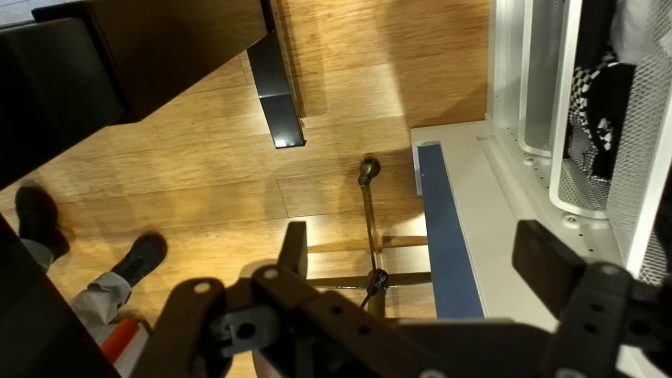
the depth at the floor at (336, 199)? 105.0 cm
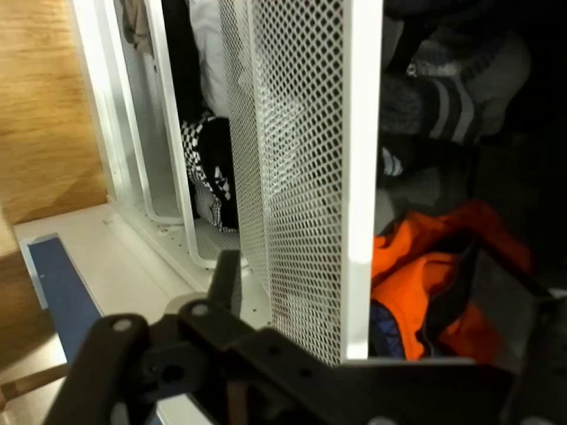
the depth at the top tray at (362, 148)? 23.2 cm
